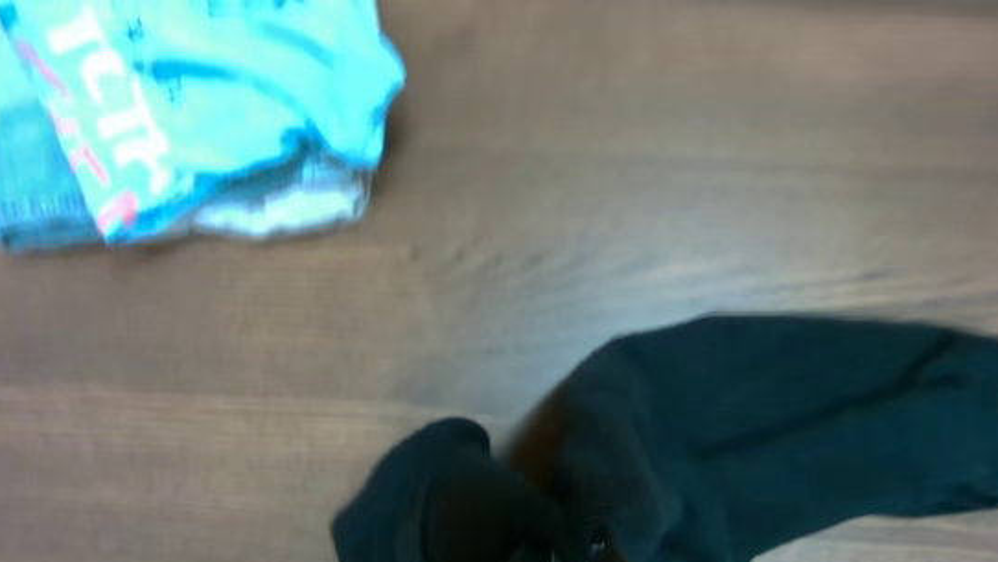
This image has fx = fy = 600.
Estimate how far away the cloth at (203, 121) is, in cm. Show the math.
Real size ~ 20.9 cm
Endpoints: (56, 121), (383, 121)
Size in pixels = 383 - 56 = 327 px
Depth = focal length * real size / size in pixels = 600 * 20.9 / 327 = 38.3 cm
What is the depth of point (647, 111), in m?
0.498
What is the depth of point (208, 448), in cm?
41.6
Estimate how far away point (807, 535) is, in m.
0.416
